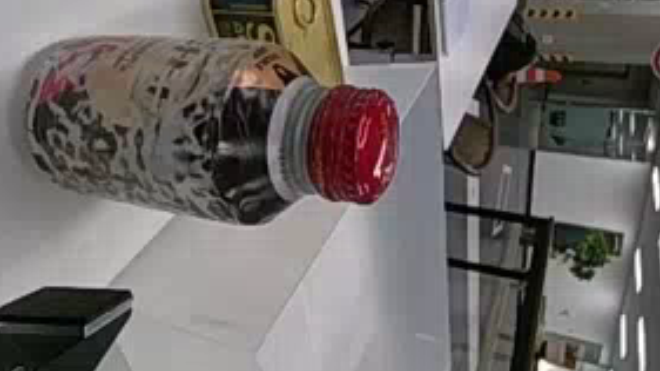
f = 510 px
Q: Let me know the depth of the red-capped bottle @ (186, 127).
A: 15 cm
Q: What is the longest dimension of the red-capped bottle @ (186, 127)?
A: 13 cm
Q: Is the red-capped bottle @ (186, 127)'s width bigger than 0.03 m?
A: Yes
